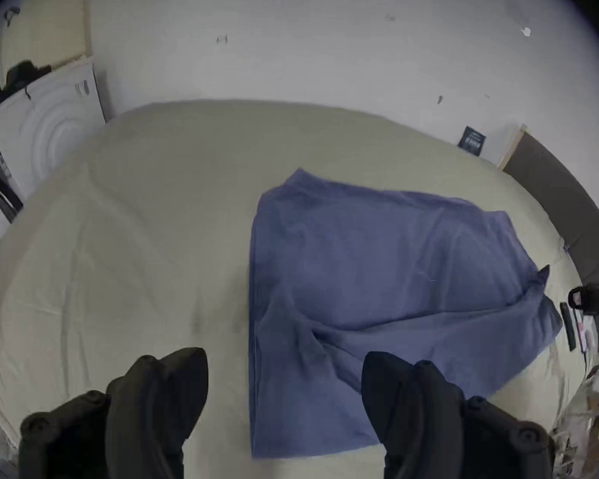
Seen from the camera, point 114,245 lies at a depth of 22.4 cm.
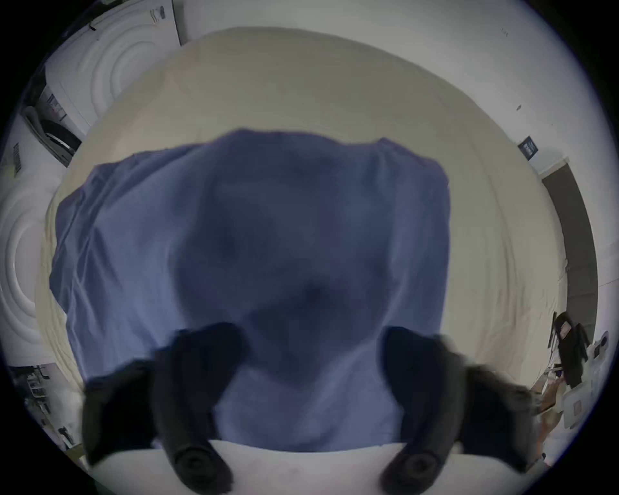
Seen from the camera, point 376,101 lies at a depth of 19.7 cm.
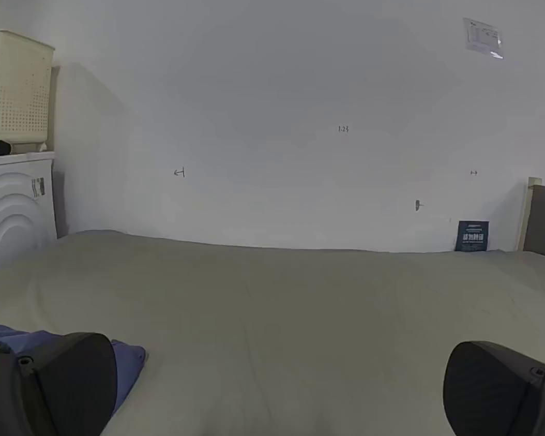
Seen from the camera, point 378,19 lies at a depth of 95.6 cm.
